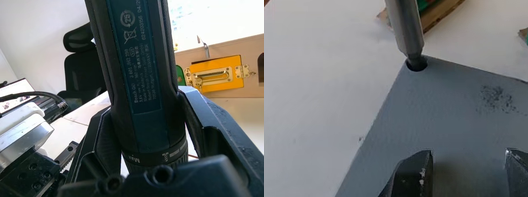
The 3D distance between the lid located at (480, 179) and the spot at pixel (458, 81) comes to 1.4 in.
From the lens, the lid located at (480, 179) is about 3.9 in away.
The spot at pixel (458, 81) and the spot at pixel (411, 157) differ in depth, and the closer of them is the spot at pixel (411, 157).
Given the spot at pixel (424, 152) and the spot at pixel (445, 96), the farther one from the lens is the spot at pixel (445, 96).
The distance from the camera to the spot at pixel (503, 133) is 4.2 in.
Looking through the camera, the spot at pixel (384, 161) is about 4.1 in away.
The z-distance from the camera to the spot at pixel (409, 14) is 4.0 in.
